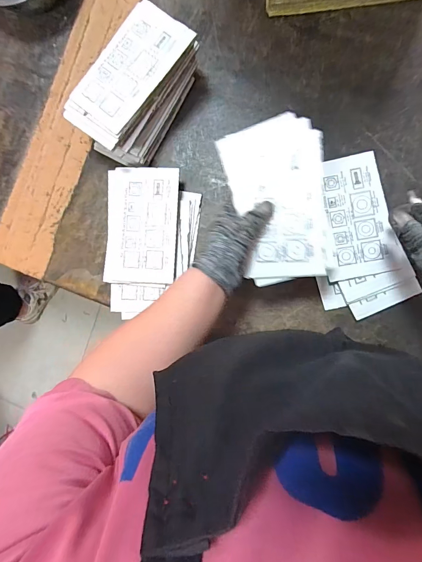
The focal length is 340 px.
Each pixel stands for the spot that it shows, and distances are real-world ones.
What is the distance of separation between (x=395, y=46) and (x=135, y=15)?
0.36 metres

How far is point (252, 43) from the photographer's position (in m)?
0.49

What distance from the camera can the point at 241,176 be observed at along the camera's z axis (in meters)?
0.39

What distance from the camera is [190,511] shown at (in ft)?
0.48

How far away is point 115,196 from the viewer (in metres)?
0.49

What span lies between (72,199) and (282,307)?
1.218 ft

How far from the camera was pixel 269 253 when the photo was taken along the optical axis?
15.56 inches

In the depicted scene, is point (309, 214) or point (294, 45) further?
point (294, 45)

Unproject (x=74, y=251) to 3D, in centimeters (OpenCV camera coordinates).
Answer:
(-21.7, -4.8, 53.9)

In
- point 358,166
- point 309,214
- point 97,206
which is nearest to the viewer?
point 309,214

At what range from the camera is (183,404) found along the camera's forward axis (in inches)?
8.37

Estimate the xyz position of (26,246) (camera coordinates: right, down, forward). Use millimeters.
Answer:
(-300, -57, 553)

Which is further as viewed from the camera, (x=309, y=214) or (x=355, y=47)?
(x=355, y=47)

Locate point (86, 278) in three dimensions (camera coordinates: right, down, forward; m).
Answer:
(-0.197, -0.004, 0.541)

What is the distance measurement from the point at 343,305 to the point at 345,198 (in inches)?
5.79

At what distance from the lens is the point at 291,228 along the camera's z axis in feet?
1.27

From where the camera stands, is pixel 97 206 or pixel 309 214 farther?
pixel 97 206

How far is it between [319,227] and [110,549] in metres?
0.34

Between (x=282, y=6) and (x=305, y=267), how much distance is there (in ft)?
1.28

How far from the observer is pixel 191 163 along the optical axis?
0.50m

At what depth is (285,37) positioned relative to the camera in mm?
485

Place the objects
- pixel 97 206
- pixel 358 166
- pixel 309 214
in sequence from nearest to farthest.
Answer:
pixel 309 214 → pixel 358 166 → pixel 97 206

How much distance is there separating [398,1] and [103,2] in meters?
0.45
